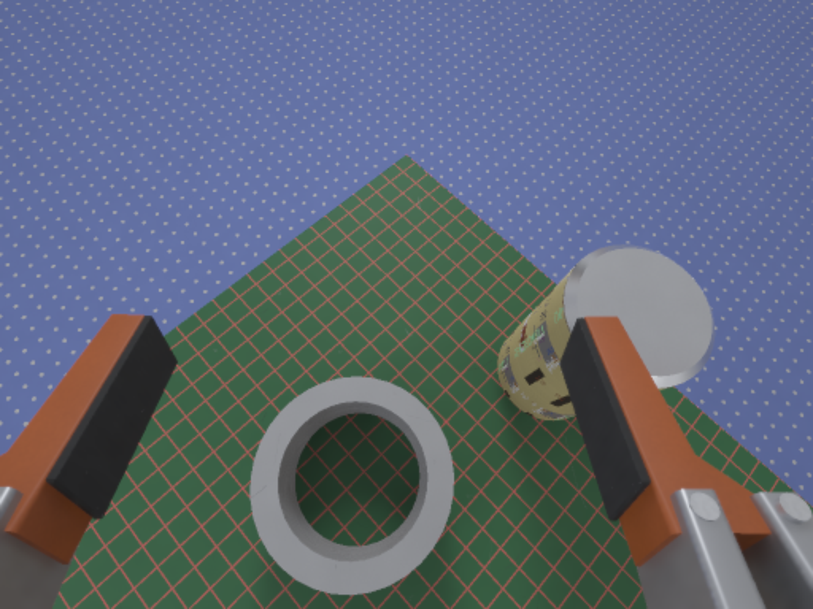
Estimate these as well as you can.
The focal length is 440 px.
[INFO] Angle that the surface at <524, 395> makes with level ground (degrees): 90°
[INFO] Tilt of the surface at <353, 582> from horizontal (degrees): 0°
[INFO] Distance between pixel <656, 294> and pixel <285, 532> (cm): 20.4 centimetres
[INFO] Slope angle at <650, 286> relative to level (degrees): 0°
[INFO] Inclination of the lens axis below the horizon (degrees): 68°
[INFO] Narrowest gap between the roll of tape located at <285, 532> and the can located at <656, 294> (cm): 5.6 centimetres
